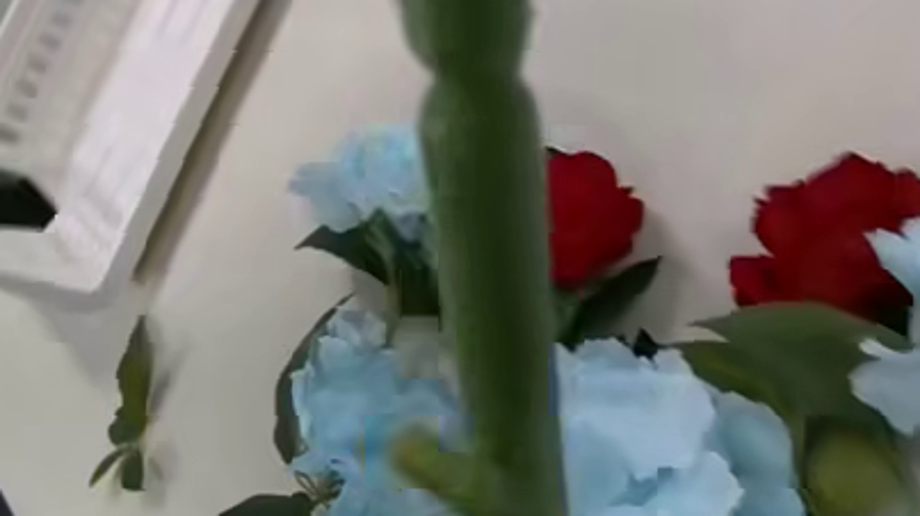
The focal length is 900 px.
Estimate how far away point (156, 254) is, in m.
0.766
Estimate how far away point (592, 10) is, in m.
0.522
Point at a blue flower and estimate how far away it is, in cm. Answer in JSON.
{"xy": [386, 167], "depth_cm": 46.0}
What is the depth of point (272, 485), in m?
0.574
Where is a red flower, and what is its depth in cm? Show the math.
Position in the image: (592, 220)
Opposite edges: (595, 154), (595, 277)
Size in pixels = 277 - 154 = 123 px
True size: about 6.0 cm
Depth = focal length * true size / size in pixels = 900 * 6.0 / 123 = 43.9 cm
